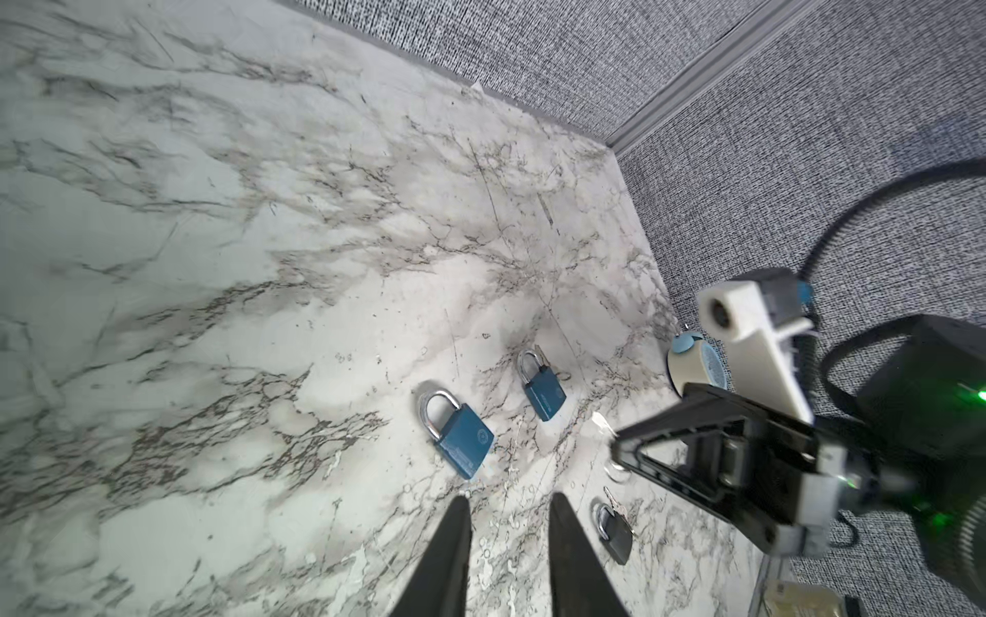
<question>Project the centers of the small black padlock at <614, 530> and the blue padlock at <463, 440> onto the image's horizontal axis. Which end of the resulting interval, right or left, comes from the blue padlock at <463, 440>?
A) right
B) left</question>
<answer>B) left</answer>
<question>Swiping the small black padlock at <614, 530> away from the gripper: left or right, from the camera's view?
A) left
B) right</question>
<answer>B) right</answer>
